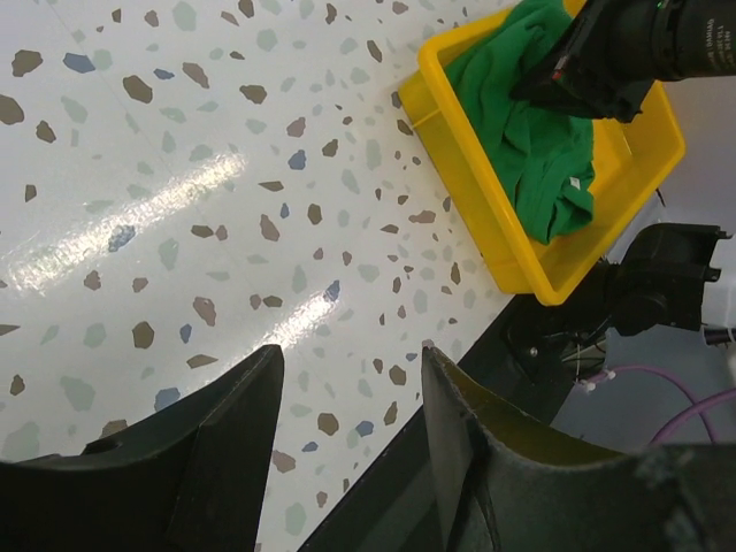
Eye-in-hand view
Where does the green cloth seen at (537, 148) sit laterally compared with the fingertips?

Right 18.1 centimetres

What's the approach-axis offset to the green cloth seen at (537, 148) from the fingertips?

33.3 centimetres

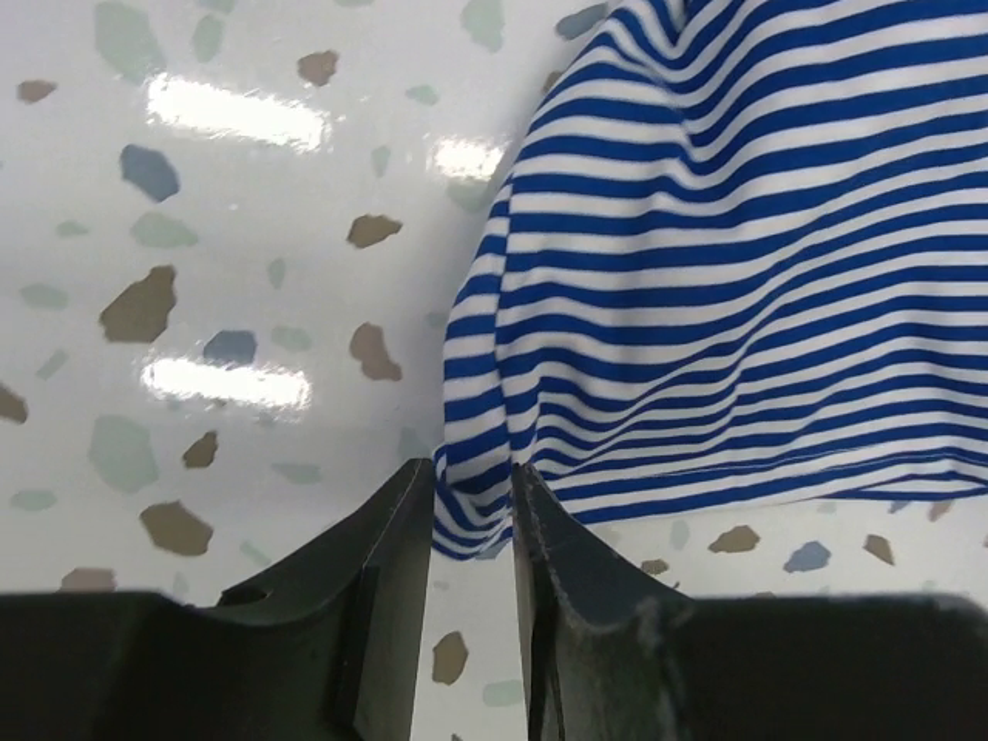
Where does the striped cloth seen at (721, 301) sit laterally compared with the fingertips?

Right 6.2 centimetres

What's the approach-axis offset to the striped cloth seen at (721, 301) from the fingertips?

3.2 centimetres

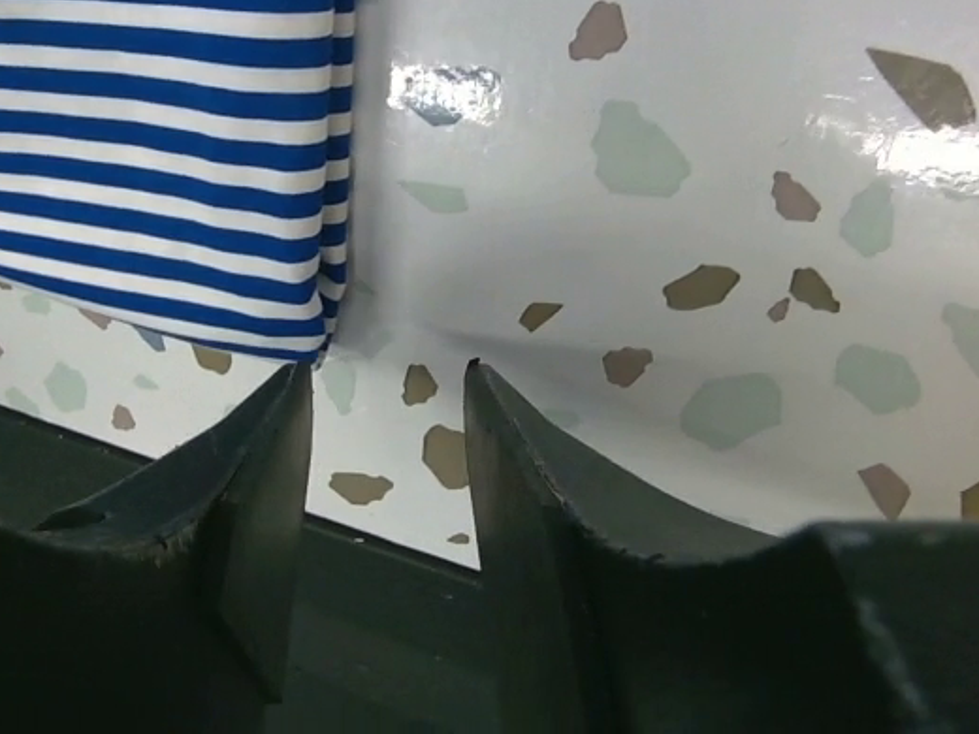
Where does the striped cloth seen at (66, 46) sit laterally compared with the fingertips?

Left 6.9 centimetres

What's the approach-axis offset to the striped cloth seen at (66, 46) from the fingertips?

6.0 centimetres

